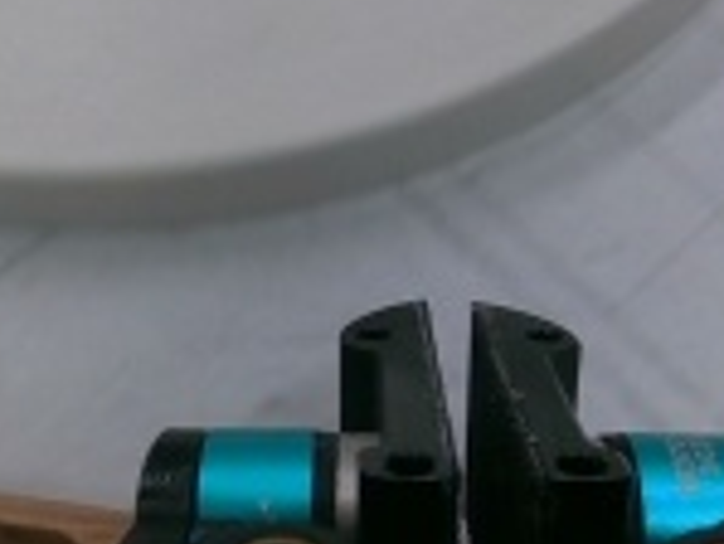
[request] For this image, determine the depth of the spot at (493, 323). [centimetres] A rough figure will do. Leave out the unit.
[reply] 10
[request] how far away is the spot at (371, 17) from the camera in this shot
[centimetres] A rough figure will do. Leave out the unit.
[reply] 13
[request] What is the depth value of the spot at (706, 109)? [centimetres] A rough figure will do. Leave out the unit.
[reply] 13
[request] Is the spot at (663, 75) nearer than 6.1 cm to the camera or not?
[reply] No.
